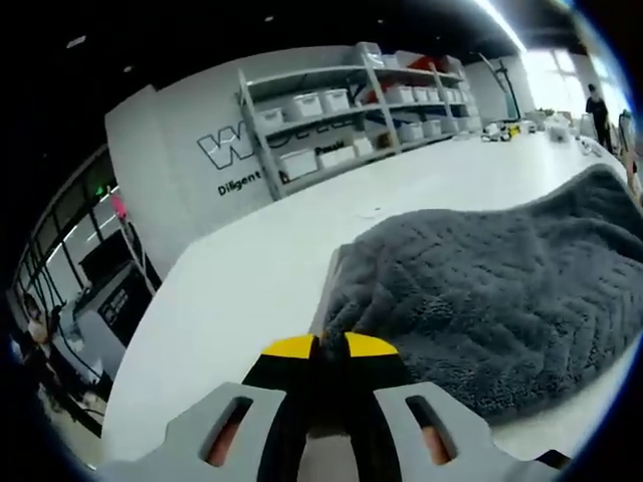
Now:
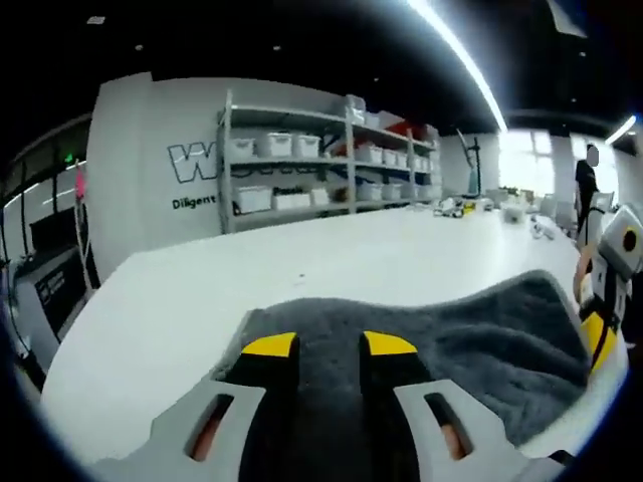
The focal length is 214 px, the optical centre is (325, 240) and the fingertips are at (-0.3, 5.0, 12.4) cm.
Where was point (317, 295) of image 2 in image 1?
[406, 211]
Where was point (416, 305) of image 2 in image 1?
[504, 208]
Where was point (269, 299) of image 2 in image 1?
[349, 237]
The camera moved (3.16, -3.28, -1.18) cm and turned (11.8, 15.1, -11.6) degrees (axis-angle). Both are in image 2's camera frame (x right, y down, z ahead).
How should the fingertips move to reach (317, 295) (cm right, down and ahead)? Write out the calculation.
In image 1: (406, 211)
Lens distortion: too large to triangulate
Depth by eye ≈ 30.8 cm
Right of the camera ≈ -1.1 cm
Down from the camera ≈ 8.2 cm
From the fingertips = (right, down, depth) − fingertips = (-1.1, 8.2, 30.8) − (-0.3, 5.0, 12.4) = (-0.8, 3.2, 18.4) cm
Is that point where the fingertips would close? no
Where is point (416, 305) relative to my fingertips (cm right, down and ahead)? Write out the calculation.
In image 1: (504, 208)
Lens distortion: too large to triangulate
Depth by eye ≈ 26.0 cm
Right of the camera ≈ 12.3 cm
Down from the camera ≈ 8.8 cm
From the fingertips = (right, down, depth) − fingertips = (12.3, 8.8, 26.0) − (-0.3, 5.0, 12.4) = (12.6, 3.8, 13.6) cm
Is that point where the fingertips would close? no
